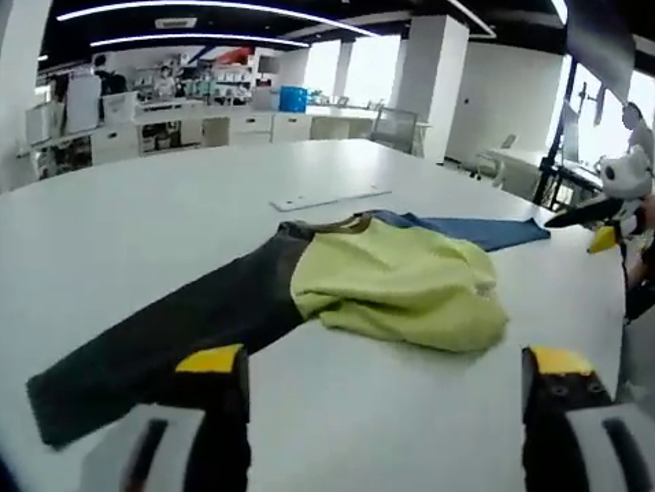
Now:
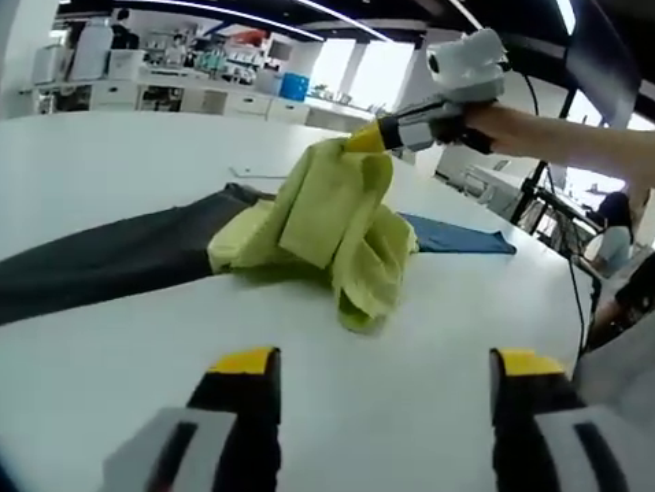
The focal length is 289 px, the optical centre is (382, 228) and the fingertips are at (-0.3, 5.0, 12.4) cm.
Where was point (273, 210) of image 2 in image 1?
[338, 245]
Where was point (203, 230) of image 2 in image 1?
[282, 279]
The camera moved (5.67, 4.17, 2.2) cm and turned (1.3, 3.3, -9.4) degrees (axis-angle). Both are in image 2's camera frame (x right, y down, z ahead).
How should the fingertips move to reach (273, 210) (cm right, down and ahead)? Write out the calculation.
Match in image 1: (338, 245)
Lens distortion: too large to triangulate
Depth ≈ 27.7 cm
Right of the camera ≈ -11.0 cm
Down from the camera ≈ -1.9 cm
From the fingertips = (right, down, depth) - fingertips = (-11.0, -1.9, 27.7) - (-0.3, 5.0, 12.4) = (-10.7, -6.9, 15.3) cm
Between the fingers? no
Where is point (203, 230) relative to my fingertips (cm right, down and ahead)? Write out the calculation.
Match in image 1: (282, 279)
Lens distortion: too large to triangulate
Depth ≈ 27.9 cm
Right of the camera ≈ -20.1 cm
Down from the camera ≈ 0.2 cm
From the fingertips = (right, down, depth) - fingertips = (-20.1, 0.2, 27.9) - (-0.3, 5.0, 12.4) = (-19.8, -4.8, 15.5) cm
Between the fingers? no
